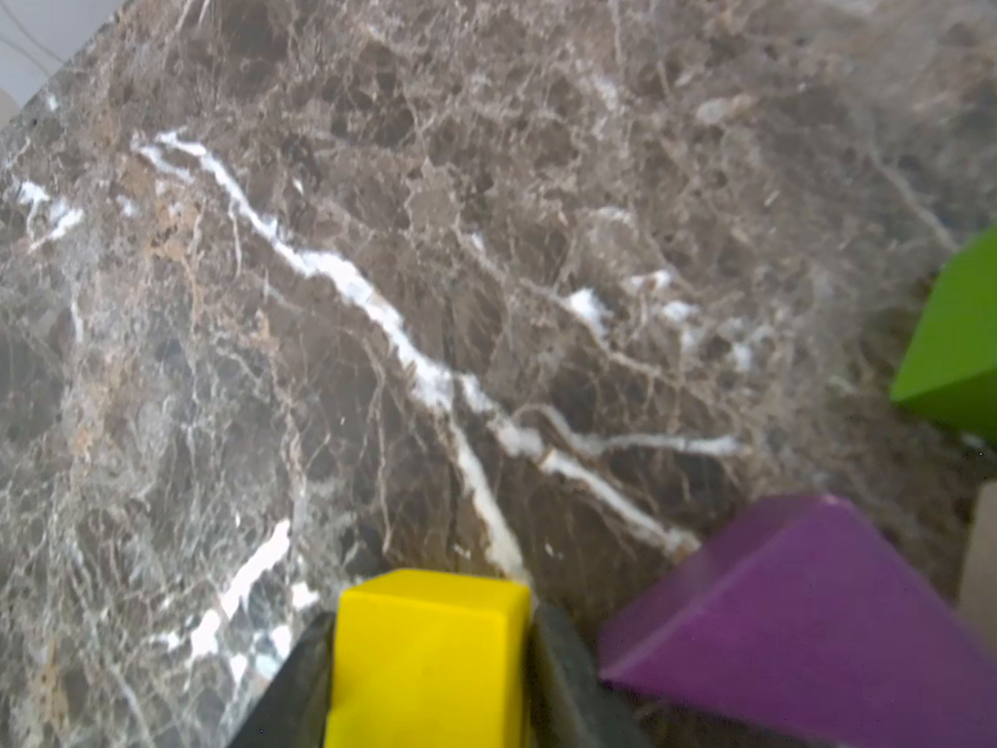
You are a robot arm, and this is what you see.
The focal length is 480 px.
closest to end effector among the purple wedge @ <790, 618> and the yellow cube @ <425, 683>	yellow cube
